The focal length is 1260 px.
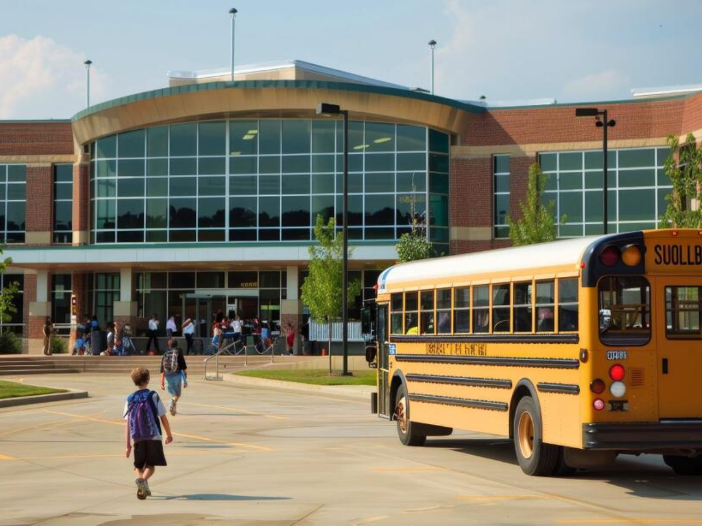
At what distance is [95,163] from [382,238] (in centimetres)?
1459

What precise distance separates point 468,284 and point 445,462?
2.40 metres

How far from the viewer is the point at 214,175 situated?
58239 mm

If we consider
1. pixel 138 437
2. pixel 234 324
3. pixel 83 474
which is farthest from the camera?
pixel 234 324

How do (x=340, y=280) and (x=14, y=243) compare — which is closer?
(x=340, y=280)

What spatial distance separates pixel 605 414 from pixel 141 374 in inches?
195

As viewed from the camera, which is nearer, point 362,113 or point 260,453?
point 260,453

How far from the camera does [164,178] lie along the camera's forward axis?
2318 inches

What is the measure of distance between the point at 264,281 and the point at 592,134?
16.7m

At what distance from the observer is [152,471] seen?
12946mm

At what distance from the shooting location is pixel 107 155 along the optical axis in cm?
6019

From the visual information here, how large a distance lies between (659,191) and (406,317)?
3893cm

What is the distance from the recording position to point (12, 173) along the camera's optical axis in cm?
6207

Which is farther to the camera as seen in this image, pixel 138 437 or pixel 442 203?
pixel 442 203

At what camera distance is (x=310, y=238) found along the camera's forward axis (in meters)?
57.5

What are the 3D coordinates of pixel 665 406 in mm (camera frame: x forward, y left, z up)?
(13520, -3393, -1550)

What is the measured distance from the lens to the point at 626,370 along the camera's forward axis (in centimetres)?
1349

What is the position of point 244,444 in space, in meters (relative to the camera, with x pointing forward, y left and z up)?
(19.90, 1.69, -2.88)

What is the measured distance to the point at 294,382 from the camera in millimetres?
38171

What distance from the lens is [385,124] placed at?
57833mm

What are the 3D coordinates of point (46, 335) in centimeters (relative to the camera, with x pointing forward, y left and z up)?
(5432, 1315, -315)

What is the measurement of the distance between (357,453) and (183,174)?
41920mm

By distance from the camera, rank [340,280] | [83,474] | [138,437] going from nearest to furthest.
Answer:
[138,437] < [83,474] < [340,280]
